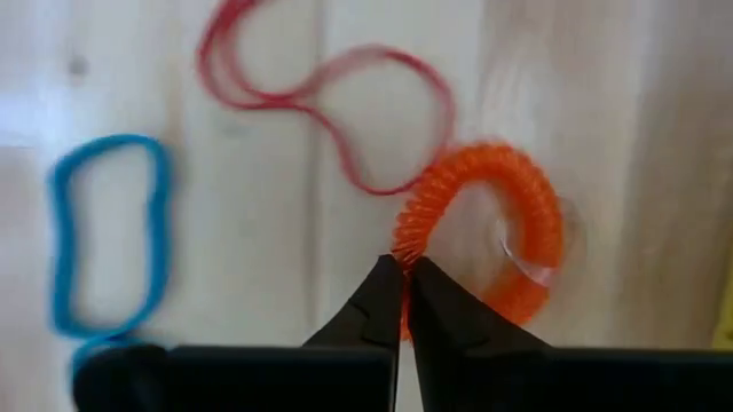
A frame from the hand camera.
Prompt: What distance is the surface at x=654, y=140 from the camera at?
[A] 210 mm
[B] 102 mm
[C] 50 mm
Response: B

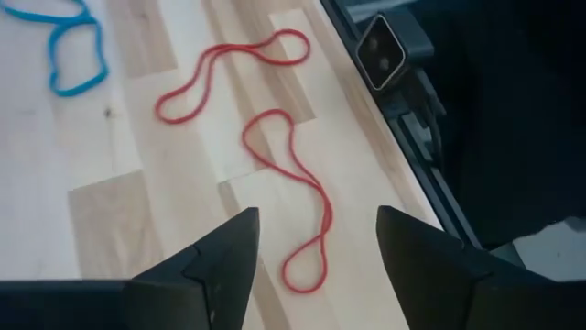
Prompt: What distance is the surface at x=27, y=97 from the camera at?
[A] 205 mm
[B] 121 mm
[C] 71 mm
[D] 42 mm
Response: A

